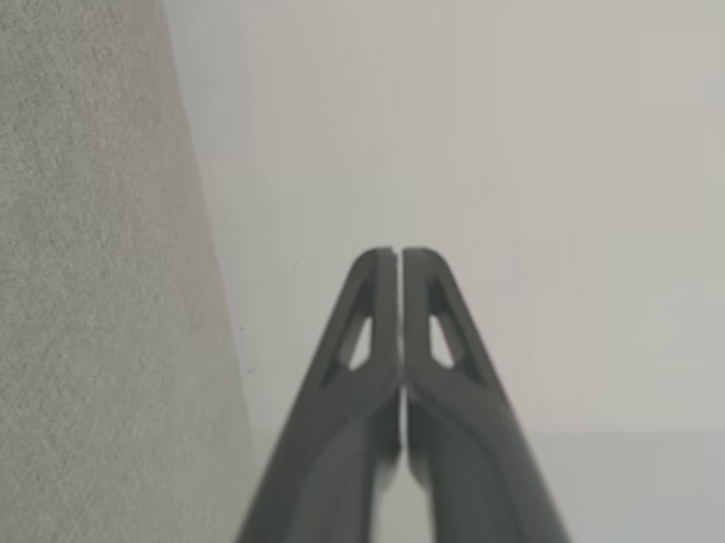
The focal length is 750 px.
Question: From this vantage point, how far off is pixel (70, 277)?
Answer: about 29 centimetres

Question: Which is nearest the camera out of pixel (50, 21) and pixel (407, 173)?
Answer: pixel (50, 21)

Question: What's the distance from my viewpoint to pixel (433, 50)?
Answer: about 54 centimetres

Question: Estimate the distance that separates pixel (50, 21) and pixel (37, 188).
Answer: about 6 centimetres

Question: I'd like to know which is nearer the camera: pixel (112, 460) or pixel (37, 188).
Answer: pixel (37, 188)

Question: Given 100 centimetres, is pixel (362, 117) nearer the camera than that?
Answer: yes

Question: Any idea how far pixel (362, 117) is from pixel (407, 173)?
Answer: about 6 centimetres

